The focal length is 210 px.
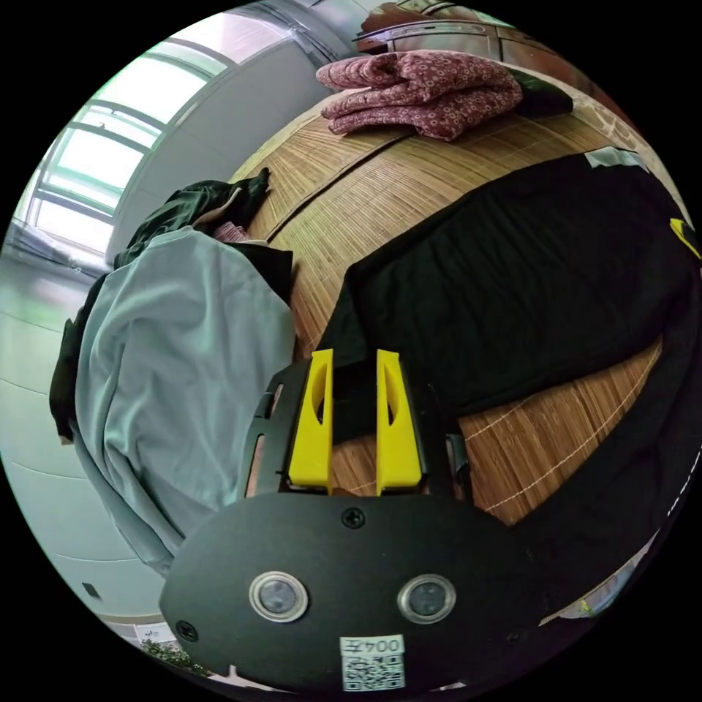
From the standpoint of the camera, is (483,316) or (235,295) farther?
(235,295)

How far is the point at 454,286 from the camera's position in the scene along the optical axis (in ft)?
0.597

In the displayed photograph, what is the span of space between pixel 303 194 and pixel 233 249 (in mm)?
209

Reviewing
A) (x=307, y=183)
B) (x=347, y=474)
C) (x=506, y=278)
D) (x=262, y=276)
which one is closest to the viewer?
(x=506, y=278)

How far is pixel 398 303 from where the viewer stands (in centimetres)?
20.8

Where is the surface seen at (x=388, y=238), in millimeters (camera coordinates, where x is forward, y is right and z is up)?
(230, 44, 149)

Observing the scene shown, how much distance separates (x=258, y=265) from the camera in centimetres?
25.8

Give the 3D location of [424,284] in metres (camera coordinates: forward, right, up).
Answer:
(0.197, 0.073, 0.075)

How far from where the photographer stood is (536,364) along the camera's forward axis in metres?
0.135

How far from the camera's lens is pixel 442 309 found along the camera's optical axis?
18.5 cm

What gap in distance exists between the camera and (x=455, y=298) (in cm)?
18.0

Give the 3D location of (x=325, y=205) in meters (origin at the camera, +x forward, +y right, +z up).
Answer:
(0.296, -0.049, 0.262)

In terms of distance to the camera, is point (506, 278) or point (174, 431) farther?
point (174, 431)

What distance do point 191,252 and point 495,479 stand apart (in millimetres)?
448

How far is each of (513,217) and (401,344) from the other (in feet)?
0.654

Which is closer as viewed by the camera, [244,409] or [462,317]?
[462,317]

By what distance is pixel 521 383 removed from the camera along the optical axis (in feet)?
0.459

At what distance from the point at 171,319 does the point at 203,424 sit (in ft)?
0.502

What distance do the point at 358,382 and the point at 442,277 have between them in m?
0.138

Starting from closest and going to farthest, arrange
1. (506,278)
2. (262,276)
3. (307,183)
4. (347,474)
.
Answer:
(506,278) < (347,474) < (262,276) < (307,183)

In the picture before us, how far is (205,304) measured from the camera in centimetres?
22.6

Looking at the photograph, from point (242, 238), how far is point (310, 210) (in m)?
0.162

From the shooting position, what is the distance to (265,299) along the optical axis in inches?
9.55
